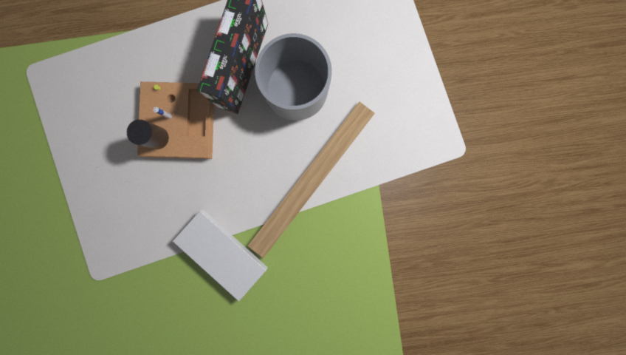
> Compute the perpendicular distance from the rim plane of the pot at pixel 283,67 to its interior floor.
about 0.082 m
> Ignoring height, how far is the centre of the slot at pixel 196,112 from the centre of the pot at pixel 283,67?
about 0.153 m
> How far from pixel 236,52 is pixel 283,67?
about 0.108 m
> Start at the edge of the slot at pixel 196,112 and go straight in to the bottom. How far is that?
about 0.010 m
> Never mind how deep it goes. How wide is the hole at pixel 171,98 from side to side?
about 0.013 m
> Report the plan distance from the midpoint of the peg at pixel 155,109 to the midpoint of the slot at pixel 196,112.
about 0.041 m
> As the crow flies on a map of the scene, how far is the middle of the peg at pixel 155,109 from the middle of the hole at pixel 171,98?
about 0.027 m
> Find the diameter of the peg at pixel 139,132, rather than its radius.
about 0.034 m
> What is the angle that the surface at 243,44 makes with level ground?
about 88 degrees
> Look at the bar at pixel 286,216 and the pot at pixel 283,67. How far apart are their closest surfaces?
about 0.040 m
